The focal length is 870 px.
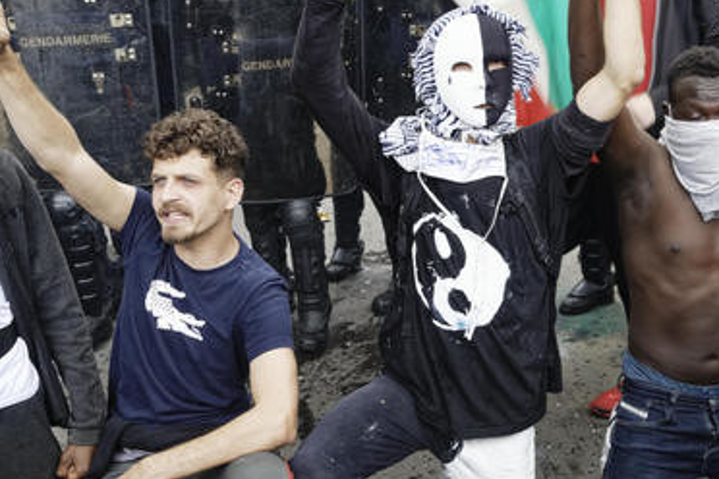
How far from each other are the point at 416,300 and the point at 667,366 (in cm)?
86

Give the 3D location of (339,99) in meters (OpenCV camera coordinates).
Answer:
(-0.05, -0.42, 2.64)

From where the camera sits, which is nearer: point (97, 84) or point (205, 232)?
point (205, 232)

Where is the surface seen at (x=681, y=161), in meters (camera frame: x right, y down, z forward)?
(1.03, -0.25, 2.69)

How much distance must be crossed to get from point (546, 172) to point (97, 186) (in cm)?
134

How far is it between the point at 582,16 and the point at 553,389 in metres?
1.22

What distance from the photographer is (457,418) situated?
268cm

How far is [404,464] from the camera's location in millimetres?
3603

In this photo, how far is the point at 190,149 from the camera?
8.32 feet

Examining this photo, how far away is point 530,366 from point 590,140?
729 millimetres

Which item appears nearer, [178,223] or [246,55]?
[178,223]

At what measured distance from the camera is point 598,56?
2718mm

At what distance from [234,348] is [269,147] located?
232cm

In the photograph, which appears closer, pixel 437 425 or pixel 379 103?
pixel 437 425

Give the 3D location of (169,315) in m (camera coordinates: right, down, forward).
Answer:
(-0.55, 0.23, 2.59)

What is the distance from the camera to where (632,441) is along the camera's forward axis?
2727mm

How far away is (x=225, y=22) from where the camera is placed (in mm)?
4571

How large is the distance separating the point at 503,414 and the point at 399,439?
0.34 metres

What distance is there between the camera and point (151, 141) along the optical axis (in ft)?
8.35

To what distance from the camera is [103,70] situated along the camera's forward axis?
4.58m

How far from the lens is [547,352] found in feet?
9.10
